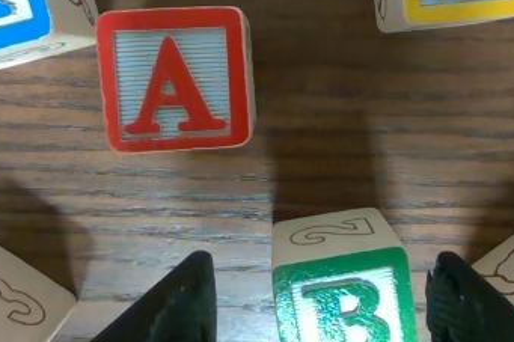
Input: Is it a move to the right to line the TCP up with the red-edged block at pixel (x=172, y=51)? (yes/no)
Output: no
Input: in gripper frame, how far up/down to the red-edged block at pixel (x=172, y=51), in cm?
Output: up: 3.9 centimeters
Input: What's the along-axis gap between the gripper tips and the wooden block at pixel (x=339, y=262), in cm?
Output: 1.0 centimeters
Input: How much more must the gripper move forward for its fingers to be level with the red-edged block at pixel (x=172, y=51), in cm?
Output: 2.3 centimeters
